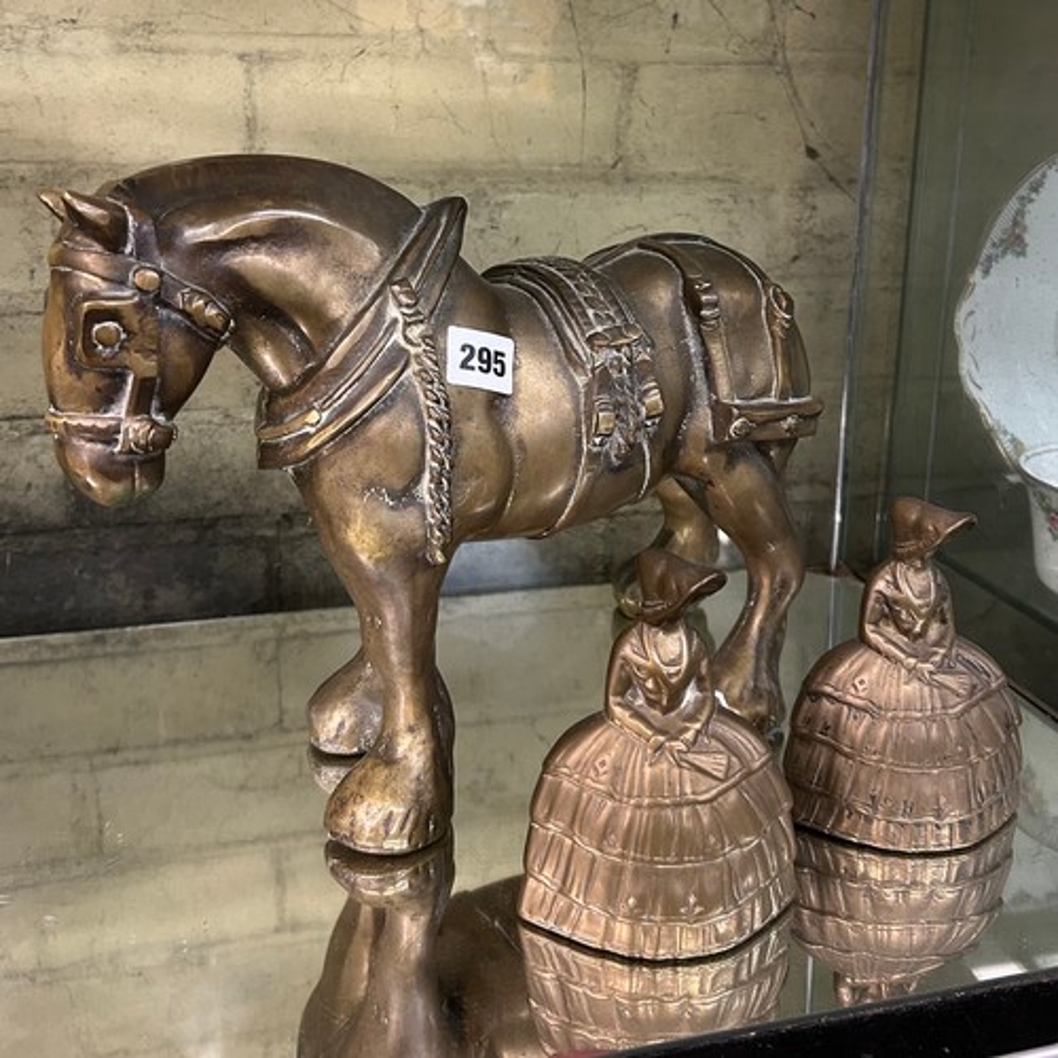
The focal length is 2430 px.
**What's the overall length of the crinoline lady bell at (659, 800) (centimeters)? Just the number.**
13.0

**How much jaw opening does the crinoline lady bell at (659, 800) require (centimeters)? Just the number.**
8.1

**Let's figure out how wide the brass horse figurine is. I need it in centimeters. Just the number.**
26.5

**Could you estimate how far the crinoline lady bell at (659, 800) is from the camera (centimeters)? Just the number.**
77.8

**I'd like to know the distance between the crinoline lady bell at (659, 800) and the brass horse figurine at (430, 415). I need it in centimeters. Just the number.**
14.8

